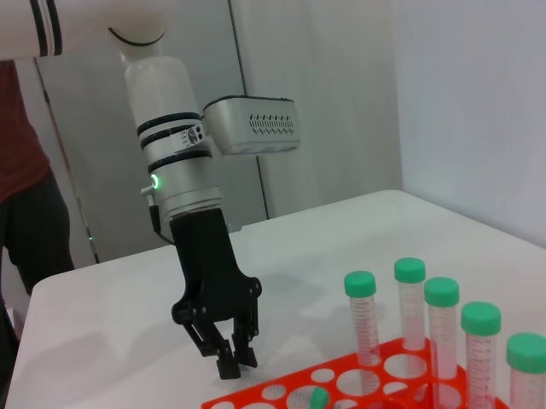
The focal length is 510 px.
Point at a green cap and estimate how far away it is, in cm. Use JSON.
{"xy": [525, 347], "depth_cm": 26.3}
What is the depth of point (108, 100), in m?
2.19
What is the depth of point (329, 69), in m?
1.50
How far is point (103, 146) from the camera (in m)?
2.24
